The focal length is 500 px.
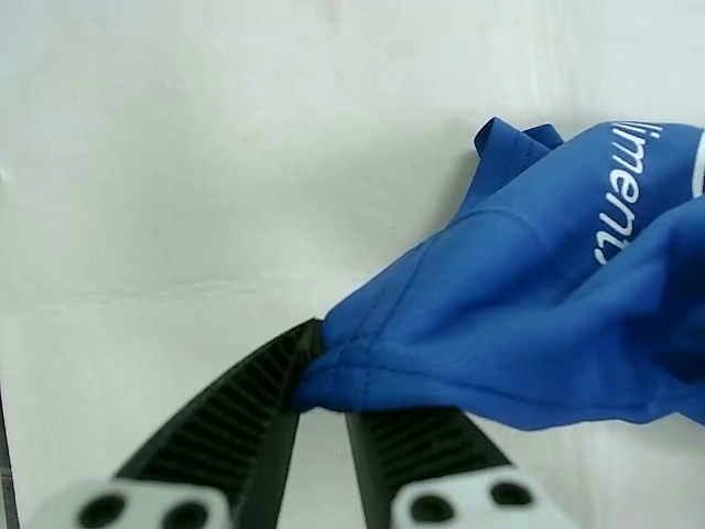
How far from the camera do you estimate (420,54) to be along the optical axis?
0.866 feet

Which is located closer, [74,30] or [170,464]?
[170,464]

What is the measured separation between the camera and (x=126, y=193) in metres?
0.334

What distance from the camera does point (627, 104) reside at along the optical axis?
23.3 centimetres

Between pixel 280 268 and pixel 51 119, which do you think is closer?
pixel 280 268

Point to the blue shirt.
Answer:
(528, 319)

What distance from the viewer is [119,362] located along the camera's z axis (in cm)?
34.4

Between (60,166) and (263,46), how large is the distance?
175mm

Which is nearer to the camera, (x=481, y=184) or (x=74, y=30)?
(x=481, y=184)

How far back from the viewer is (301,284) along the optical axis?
294mm

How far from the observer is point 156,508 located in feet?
0.236

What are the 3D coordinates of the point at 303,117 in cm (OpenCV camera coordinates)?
(-2.8, -8.6, 28.8)

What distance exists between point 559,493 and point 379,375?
7.81 inches

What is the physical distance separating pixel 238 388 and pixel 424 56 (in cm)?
21.6

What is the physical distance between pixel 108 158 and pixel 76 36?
0.088 metres

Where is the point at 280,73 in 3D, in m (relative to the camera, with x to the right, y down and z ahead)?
(-0.042, -0.113, 0.292)

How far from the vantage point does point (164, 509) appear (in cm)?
7.2

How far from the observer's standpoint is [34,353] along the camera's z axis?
0.371 metres
